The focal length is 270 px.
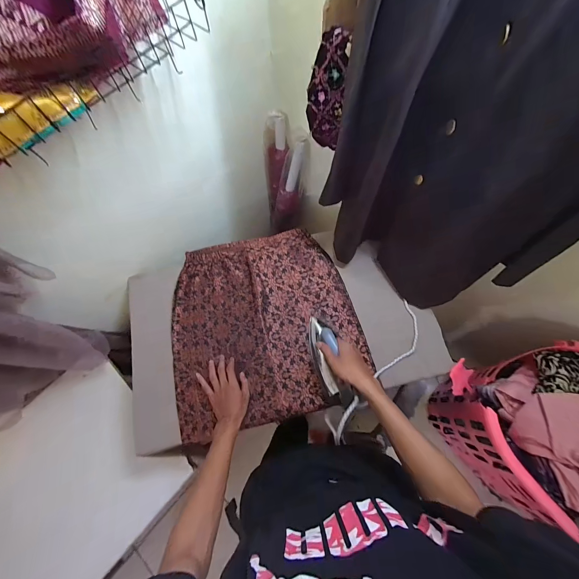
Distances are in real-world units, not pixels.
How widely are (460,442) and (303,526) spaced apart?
0.628 metres

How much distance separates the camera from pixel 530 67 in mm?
326

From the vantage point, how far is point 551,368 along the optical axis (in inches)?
23.49

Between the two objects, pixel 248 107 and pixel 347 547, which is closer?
pixel 347 547

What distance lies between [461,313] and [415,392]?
13.38 inches

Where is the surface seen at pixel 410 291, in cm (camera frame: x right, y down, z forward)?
(32.5, 0.6, 72.9)

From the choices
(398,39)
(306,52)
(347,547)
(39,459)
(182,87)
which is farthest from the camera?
(39,459)

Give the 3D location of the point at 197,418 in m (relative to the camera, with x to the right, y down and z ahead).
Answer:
(-0.214, 0.303, 0.635)

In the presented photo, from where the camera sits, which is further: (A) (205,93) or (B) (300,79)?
(B) (300,79)

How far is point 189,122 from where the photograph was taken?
25.58 inches

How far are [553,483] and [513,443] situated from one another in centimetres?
7.9

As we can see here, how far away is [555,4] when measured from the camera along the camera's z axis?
28.4 cm

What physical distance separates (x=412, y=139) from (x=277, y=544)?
61.6 centimetres

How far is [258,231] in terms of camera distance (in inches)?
43.05

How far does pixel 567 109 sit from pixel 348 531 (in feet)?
1.908

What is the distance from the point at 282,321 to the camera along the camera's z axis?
72.4 centimetres

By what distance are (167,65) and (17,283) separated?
52.2 centimetres

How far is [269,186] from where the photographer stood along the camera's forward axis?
1.038 meters

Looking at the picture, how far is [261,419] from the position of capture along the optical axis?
0.629 meters

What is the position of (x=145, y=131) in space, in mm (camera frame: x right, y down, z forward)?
(-307, -337, 579)

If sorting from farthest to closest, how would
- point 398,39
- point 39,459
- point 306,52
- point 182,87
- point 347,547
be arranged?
1. point 39,459
2. point 306,52
3. point 182,87
4. point 398,39
5. point 347,547

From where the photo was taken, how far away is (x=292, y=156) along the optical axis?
2.859ft

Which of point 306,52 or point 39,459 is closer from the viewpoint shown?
point 306,52
